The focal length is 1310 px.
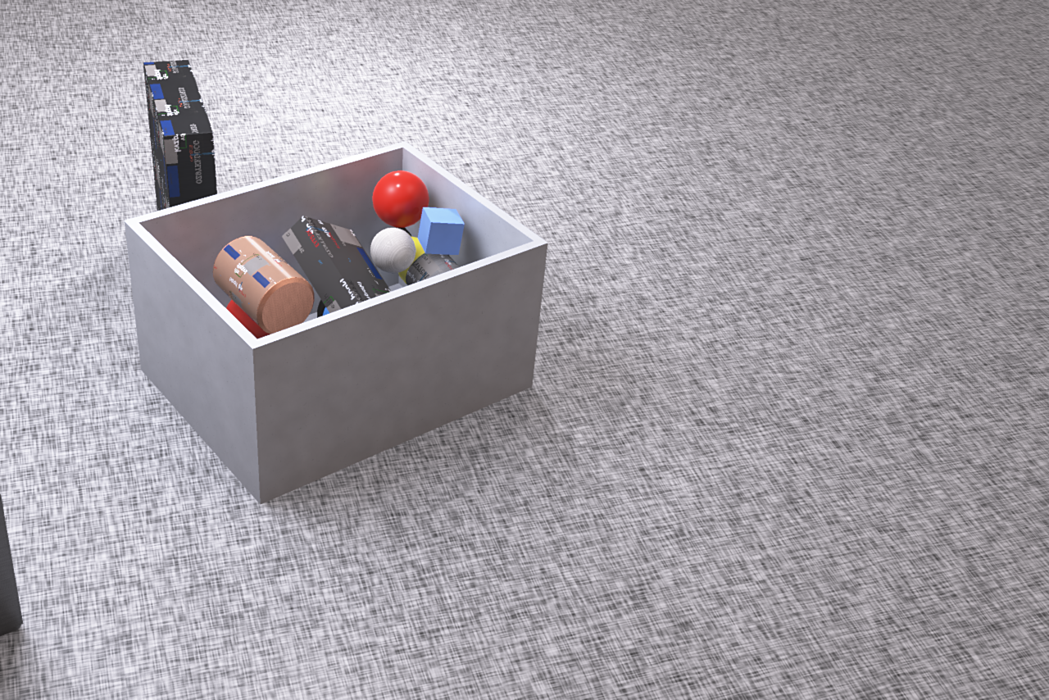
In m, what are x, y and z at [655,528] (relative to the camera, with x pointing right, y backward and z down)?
(0.151, -1.511, 0.206)

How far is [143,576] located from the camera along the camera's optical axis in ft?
4.550

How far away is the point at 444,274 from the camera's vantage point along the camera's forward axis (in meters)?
1.503

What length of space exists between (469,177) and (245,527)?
865mm

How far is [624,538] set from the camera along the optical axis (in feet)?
4.899

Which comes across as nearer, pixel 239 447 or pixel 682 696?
pixel 682 696

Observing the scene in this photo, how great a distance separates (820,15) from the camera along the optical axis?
285.5 centimetres

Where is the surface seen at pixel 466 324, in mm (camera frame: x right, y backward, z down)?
(-69, -1558, -31)

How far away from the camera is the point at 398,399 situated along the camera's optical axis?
5.083 feet

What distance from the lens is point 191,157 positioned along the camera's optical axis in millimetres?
1652

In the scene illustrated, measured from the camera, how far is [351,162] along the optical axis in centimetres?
169.9

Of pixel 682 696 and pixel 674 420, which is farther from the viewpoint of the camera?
pixel 674 420

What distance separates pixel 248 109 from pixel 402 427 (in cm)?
92.2

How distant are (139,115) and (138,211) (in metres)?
0.319

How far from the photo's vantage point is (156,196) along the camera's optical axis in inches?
74.23

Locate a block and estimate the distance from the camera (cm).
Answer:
(440,231), 163.5 cm

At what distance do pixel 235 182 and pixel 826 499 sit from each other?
1.053 metres

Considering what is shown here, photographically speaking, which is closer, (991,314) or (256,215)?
(256,215)

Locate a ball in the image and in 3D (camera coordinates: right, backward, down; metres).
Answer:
[392,250], at (-0.162, -1.617, -0.123)
